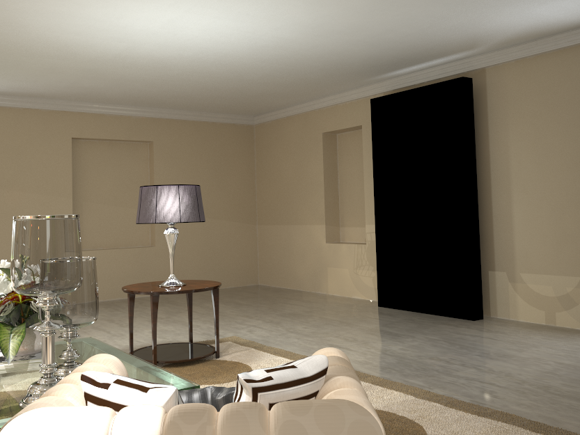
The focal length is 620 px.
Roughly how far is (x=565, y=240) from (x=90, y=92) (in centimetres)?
494

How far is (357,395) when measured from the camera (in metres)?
1.46

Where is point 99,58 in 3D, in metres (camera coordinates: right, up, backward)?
(-1.66, 1.38, -5.25)

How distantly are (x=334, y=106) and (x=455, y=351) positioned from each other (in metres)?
3.73

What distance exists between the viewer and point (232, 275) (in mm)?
8403

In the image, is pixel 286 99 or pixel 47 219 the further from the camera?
pixel 286 99

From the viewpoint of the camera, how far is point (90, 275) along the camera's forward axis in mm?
2499

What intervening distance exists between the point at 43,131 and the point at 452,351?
5.08 meters

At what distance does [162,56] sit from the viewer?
5.23 m

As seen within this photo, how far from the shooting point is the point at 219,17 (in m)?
4.24

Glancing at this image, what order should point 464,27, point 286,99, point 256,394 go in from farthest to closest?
1. point 286,99
2. point 464,27
3. point 256,394

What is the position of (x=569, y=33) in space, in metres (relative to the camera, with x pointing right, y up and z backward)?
(2.21, 1.46, -4.88)

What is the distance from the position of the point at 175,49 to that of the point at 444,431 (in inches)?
144

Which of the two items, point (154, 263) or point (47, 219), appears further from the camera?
point (154, 263)

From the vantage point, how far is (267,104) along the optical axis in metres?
7.74

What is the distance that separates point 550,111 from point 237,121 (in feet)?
14.6

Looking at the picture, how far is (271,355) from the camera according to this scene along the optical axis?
428 centimetres

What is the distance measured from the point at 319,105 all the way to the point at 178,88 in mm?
1778

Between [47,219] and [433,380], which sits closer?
[47,219]

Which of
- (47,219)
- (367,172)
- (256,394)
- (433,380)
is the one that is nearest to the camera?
(256,394)

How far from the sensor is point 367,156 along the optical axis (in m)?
6.83

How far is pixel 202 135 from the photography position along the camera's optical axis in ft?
26.8

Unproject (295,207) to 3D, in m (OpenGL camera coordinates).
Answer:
(0.07, 0.14, -7.92)
